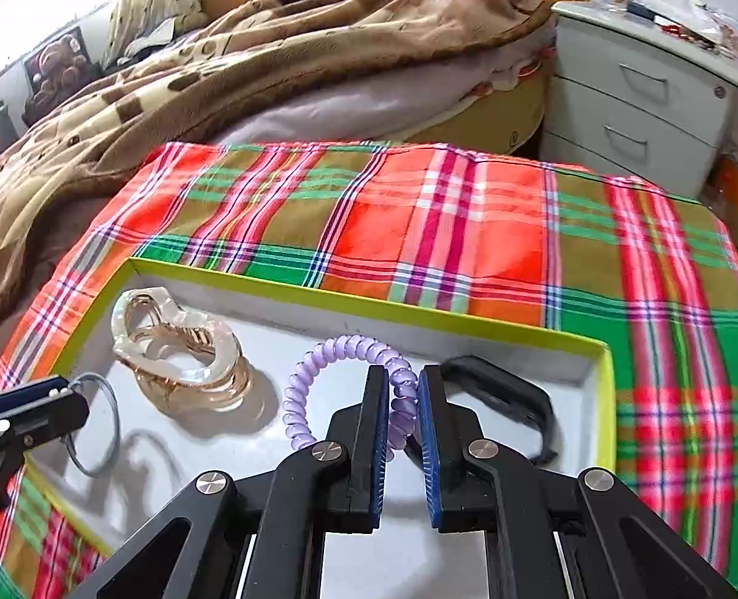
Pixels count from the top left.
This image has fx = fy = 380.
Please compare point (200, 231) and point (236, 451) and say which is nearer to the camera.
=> point (236, 451)
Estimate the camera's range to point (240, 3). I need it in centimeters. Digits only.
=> 135.4
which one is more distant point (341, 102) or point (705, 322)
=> point (341, 102)
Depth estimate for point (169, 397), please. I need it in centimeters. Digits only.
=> 16.3
